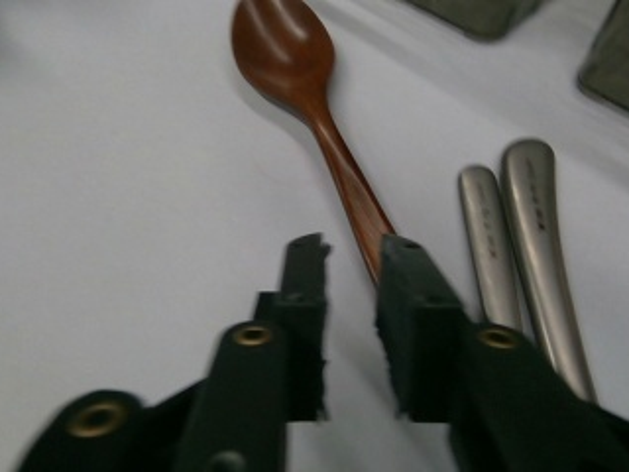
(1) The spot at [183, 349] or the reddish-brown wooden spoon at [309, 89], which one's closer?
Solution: In the depth comparison of the reddish-brown wooden spoon at [309, 89] and the spot at [183, 349], the closer one is the spot at [183, 349].
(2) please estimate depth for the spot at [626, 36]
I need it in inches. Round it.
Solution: From where the picture was taken, the spot at [626, 36] is about 6 in away.
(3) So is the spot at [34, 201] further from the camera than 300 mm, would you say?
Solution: Nope.
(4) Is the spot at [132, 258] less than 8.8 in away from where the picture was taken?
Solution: Yep.
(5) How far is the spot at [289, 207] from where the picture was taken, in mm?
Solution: Along the camera's viewing axis, the spot at [289, 207] is 154 mm out.
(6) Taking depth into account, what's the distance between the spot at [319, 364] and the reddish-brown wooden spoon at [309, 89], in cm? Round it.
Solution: The vector from the spot at [319, 364] to the reddish-brown wooden spoon at [309, 89] has a length of 12 cm.
